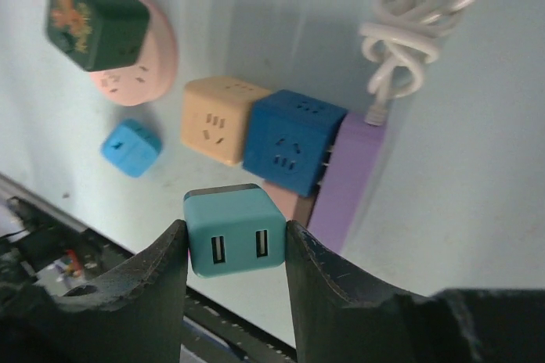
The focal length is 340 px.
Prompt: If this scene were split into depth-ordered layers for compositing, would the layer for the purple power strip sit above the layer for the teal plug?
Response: No.

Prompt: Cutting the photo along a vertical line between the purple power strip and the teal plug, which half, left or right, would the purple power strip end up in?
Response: Right.

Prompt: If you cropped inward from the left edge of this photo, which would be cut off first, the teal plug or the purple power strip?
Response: The teal plug.

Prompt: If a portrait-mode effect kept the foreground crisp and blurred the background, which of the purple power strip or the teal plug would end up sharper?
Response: The teal plug.

